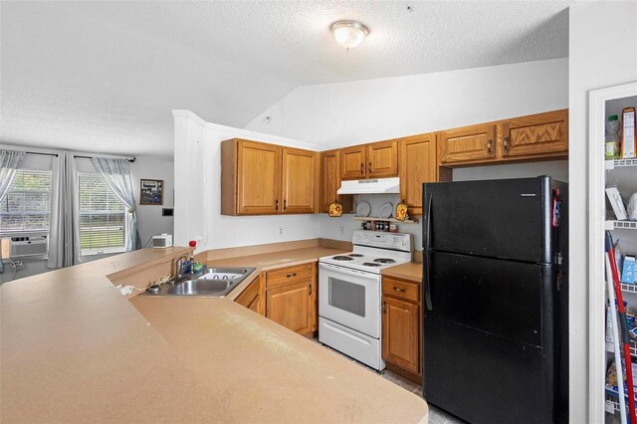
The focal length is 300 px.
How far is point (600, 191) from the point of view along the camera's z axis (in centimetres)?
157

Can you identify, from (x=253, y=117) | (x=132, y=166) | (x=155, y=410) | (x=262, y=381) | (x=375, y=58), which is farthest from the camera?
(x=132, y=166)

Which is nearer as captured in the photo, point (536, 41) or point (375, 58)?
point (536, 41)

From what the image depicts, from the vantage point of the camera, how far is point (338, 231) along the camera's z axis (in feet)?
12.4

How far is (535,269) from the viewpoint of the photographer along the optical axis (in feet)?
5.42

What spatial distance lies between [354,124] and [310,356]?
3.00 meters

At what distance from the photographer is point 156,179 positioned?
21.1ft

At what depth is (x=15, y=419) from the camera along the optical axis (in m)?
0.45

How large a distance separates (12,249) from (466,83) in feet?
22.2

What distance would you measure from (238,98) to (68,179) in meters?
3.81

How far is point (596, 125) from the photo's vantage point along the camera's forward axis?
5.19 feet

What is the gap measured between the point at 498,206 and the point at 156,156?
639cm

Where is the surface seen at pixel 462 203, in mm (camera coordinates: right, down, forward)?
(934, -55, 1960)

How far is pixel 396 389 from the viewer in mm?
833

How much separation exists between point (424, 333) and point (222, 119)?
382 cm

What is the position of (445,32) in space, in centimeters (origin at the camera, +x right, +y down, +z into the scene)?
(87, -124, 208)

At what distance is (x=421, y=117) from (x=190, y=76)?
2.47 metres

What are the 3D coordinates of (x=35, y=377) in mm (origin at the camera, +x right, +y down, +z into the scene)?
(-539, 316, 575)

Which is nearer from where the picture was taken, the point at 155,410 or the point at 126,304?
the point at 155,410

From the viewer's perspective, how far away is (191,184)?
2.73 meters

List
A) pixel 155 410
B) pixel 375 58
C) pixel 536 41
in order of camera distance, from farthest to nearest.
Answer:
pixel 375 58
pixel 536 41
pixel 155 410

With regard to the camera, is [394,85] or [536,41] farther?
[394,85]

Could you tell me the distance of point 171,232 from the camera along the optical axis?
6.63 m
